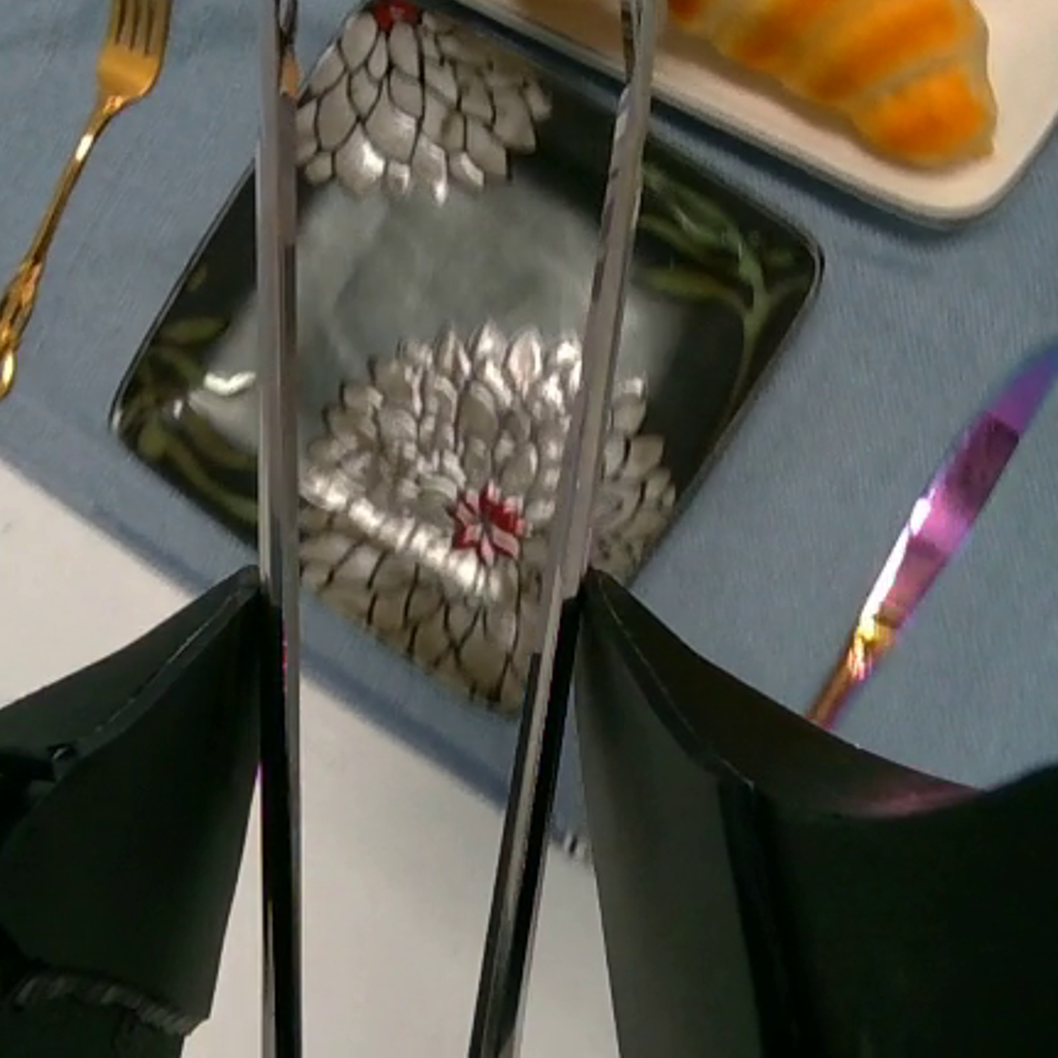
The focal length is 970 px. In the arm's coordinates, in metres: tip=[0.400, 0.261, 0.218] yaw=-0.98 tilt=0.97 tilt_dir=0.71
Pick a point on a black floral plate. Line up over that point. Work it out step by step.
Black floral plate: at (465, 445)
Going straight down, the gripper lands at: (545, 569)
Offset right in the picture ≈ -0.030 m
Offset up in the picture ≈ 0.044 m
Picture right, in the arm's axes = (cos(yaw), sin(yaw)) = (cos(-0.98), sin(-0.98)) = (0.557, -0.830)
Picture up, in the arm's axes = (-sin(yaw), cos(yaw)) = (0.830, 0.557)
Move = offset right * picture right + offset up * picture up = -0.030 * (0.557, -0.830) + 0.044 * (0.830, 0.557) = (0.020, 0.049) m
New position = tip + move = (0.400, 0.261) + (0.020, 0.049) = (0.420, 0.310) m
Distance to move = sqrt(0.020^2 + 0.049^2) = 0.053 m
Lined up to begin with (within 0.02 m)? 0.053 >= 0.02, so no
